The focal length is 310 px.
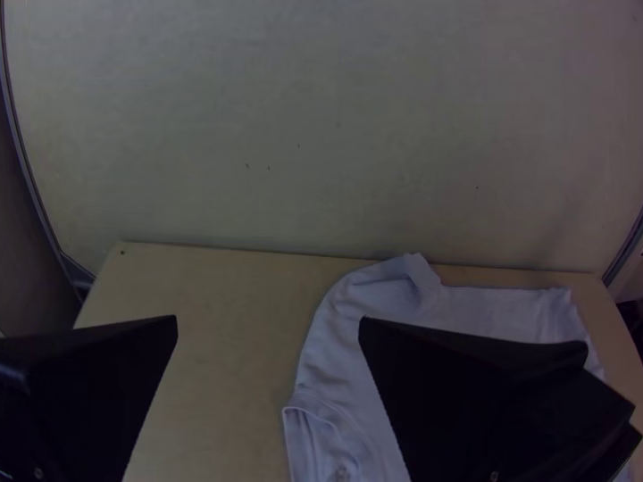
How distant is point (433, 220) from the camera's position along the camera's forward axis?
49.4 centimetres

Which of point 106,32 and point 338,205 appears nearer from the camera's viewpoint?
point 106,32

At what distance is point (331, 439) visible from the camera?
0.927ft

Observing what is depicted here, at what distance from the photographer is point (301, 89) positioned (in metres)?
0.350

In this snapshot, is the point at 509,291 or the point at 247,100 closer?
the point at 247,100

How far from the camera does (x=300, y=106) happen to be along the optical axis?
0.364 meters

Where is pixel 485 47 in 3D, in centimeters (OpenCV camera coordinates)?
(24.4, -26.5, 32.5)

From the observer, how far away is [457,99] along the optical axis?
372 millimetres

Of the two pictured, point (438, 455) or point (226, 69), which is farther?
point (226, 69)

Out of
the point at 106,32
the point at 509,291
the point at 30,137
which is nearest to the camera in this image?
the point at 106,32

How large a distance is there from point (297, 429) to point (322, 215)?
303mm

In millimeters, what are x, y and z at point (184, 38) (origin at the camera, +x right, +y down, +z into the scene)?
(-152, -246, 285)

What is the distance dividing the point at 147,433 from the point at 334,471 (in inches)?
7.90

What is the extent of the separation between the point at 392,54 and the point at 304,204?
0.249 meters

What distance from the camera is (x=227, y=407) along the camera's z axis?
290 millimetres

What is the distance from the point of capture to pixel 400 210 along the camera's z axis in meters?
0.475

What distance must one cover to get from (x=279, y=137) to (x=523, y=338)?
0.521 meters

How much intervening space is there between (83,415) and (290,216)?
43.0 cm

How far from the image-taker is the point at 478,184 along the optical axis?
1.501 feet

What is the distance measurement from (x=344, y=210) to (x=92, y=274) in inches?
19.94

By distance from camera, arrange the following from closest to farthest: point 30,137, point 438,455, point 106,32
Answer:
1. point 438,455
2. point 106,32
3. point 30,137

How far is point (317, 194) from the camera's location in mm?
445

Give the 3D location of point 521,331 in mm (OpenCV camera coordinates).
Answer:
(372, 158, 457)
